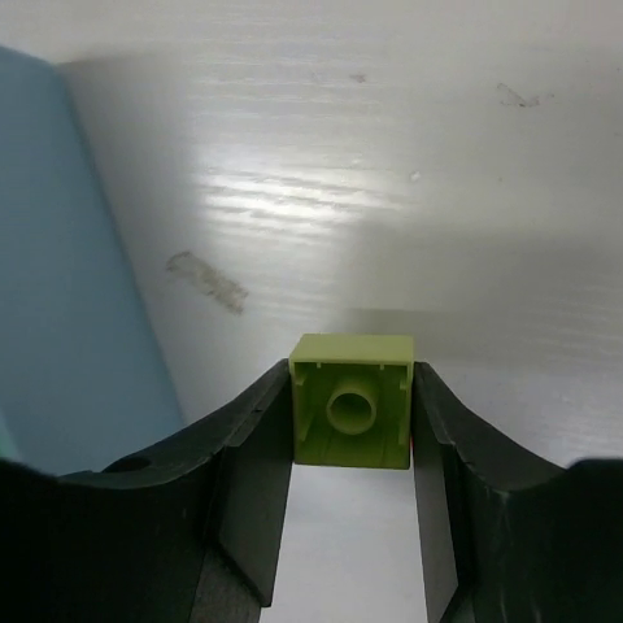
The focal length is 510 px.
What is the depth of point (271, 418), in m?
0.11
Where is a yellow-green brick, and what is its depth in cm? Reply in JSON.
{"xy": [352, 379], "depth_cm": 13.1}
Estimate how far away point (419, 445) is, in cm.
11.3
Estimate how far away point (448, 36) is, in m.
0.15
